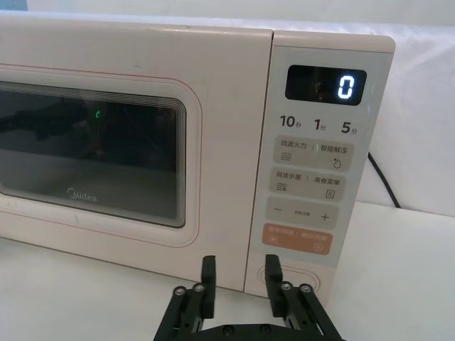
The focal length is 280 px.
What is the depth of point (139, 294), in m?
0.289
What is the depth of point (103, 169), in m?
0.271
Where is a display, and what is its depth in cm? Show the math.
Position in the image: (334, 85)
Edges: (286, 81), (363, 88)
Apparent span = sqrt((363 - 286)^2 + (88 - 81)^2) = 77 px
Physical span: about 5.2 cm
Depth = focal length * physical span / apparent span = 280 * 5.2 / 77 = 18.9 cm
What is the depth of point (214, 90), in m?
0.213
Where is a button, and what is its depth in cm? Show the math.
Position in the image: (297, 212)
Edges: (266, 207), (336, 218)
Apparent span = sqrt((336 - 266)^2 + (218 - 207)^2) = 71 px
Physical span: about 5.7 cm
Depth = focal length * physical span / apparent span = 280 * 5.7 / 71 = 22.5 cm
